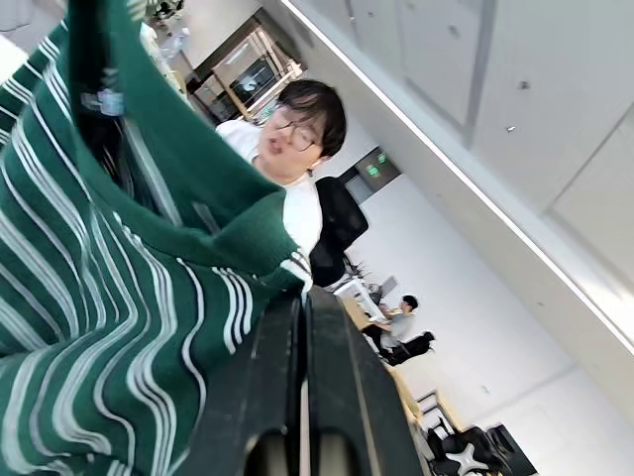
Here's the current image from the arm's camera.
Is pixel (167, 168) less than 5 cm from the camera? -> Nope.
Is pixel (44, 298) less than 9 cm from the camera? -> Nope.
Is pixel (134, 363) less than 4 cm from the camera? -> Nope.
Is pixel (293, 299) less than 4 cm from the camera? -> Nope.
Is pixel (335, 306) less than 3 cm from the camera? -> Nope.
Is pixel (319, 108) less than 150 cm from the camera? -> Yep.
